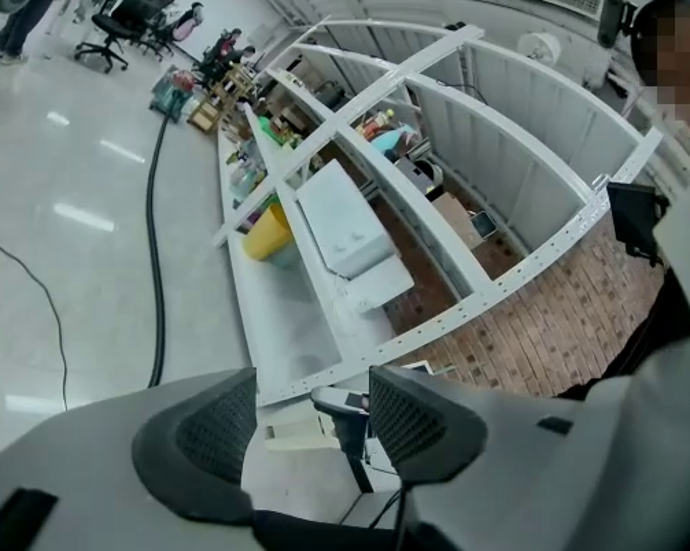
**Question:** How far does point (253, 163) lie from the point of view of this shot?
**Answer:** Around 1262 mm.

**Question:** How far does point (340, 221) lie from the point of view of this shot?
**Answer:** Around 785 mm.

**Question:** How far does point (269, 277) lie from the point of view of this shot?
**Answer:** Around 1172 mm.

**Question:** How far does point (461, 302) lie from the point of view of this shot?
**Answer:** Around 518 mm.

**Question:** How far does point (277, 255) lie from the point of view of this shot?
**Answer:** Around 1231 mm.

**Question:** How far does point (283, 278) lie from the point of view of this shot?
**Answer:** Around 1279 mm.

